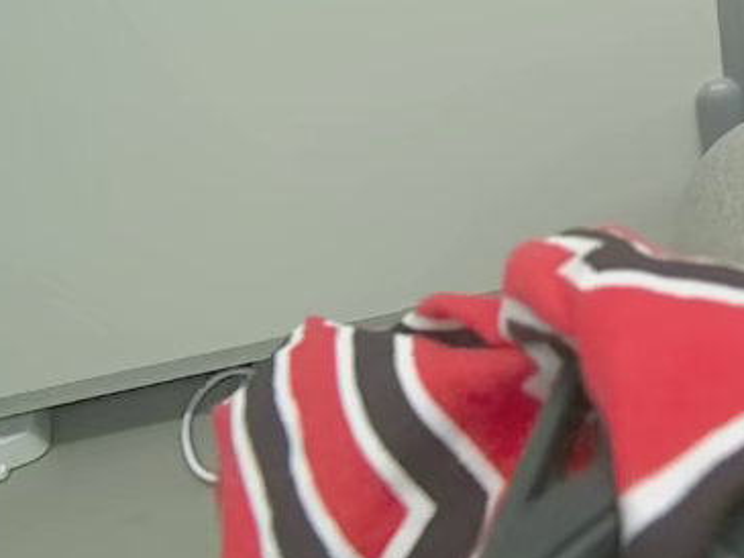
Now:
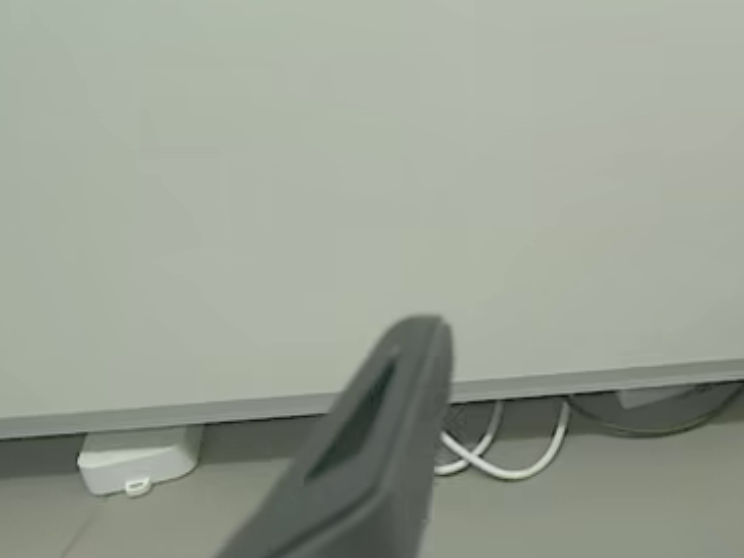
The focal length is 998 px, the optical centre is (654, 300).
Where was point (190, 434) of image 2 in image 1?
[37, 419]
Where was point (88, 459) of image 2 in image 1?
out of view
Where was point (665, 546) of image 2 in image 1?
hidden
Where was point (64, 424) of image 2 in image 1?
out of view
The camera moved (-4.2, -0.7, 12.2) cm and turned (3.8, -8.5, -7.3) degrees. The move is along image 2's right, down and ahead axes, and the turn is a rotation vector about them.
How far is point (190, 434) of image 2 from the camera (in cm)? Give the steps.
Match in image 1: (37, 419)
Lens distortion: too large to triangulate
Depth ≈ 86.9 cm
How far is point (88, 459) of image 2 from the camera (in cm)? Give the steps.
Match in image 1: out of view, so can't triangulate
Depth ≈ 84.0 cm
